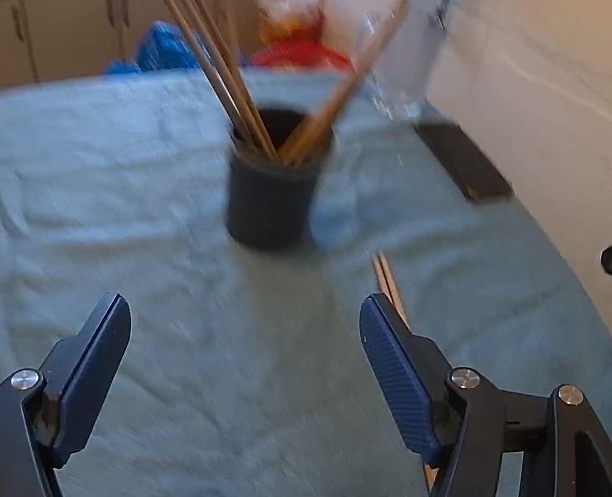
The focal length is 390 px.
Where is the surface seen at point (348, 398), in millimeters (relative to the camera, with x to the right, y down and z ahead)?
(32, 105, 261)

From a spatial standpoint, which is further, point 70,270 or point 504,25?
point 504,25

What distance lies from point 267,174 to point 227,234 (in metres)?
0.091

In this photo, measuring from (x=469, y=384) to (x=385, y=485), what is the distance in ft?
0.617

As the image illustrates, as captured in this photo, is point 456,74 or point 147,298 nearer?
point 147,298

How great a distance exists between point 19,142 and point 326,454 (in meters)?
0.472

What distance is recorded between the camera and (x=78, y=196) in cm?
33.7

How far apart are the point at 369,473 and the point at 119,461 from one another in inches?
6.18

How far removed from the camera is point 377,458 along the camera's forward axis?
0.762ft

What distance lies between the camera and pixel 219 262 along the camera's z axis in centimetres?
32.0

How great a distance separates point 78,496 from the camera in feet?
0.572

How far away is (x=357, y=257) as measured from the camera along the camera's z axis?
350mm

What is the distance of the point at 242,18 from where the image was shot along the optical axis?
1274mm

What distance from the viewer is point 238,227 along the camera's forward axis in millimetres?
327

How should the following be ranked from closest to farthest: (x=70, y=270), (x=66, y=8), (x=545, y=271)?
(x=70, y=270)
(x=545, y=271)
(x=66, y=8)

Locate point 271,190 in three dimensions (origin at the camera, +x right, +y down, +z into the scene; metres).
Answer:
(-0.025, -0.042, 0.285)

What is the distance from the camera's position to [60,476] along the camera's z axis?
0.585 feet

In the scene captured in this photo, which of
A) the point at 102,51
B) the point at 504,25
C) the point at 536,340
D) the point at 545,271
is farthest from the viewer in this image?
the point at 102,51

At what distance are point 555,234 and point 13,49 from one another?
171.0cm

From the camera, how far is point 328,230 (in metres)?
0.367

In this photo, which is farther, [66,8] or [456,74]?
[66,8]

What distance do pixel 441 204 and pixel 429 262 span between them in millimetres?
94

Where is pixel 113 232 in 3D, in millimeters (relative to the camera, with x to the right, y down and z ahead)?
(-169, -11, 317)
